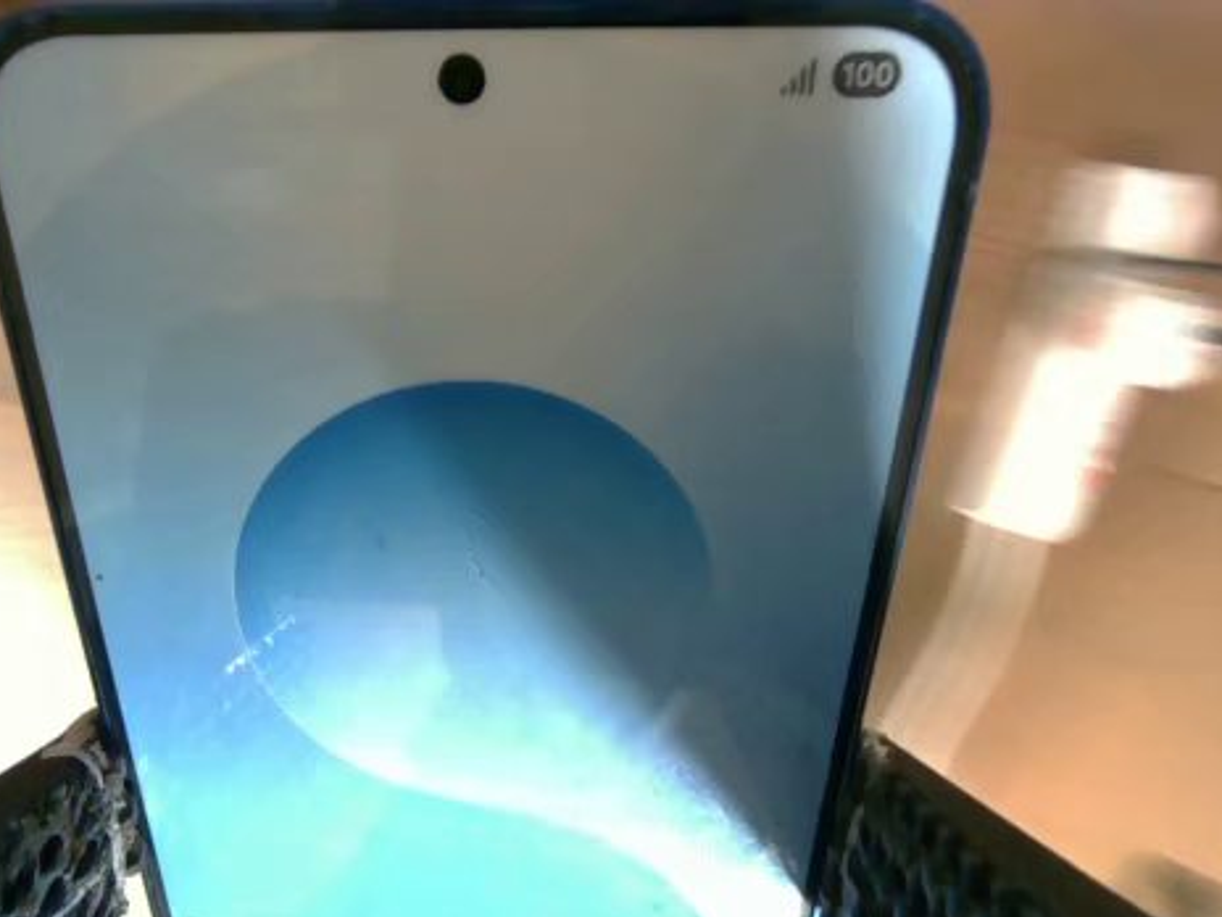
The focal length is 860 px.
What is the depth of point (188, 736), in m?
0.08
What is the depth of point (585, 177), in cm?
6.3
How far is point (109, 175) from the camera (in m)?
0.06
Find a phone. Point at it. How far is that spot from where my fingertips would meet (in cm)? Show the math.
Where the fingertips would meet: pixel (483, 778), depth ≈ 9.5 cm
Phone: pixel (475, 277), depth ≈ 6.6 cm
Ahead = object depth - fingertip depth = 6.6 - 9.5 = -2.9 cm
Right of the fingertips ≈ 0.0 cm
Down from the fingertips ≈ -4.9 cm
Distance = √(ahead² + right² + down²) = √((-2.9)² + 0.0² + (-4.9)²) = 5.7 cm
